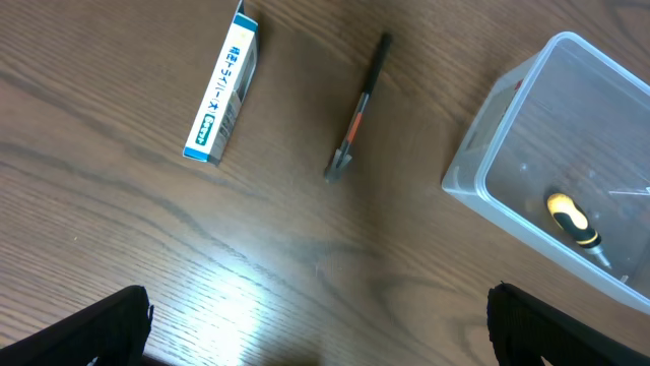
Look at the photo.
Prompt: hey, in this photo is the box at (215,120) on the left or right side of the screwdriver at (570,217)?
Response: Left.

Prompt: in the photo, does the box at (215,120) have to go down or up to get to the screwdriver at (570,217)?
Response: Down.

